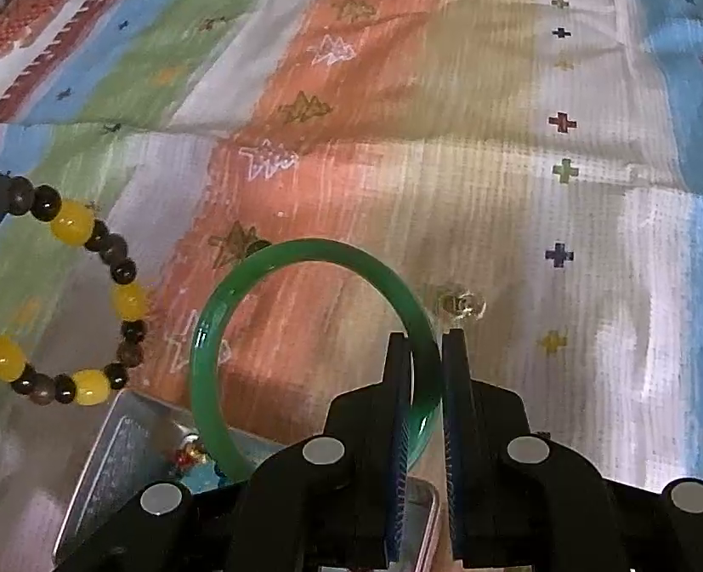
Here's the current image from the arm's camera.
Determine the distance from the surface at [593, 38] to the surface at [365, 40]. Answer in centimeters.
20 cm
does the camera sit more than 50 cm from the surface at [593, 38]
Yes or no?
no
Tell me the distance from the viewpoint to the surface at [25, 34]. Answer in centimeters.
56 cm
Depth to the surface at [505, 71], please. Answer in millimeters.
362 mm
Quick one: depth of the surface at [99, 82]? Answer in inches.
17 in
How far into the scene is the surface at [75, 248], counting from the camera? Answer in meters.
0.34 m
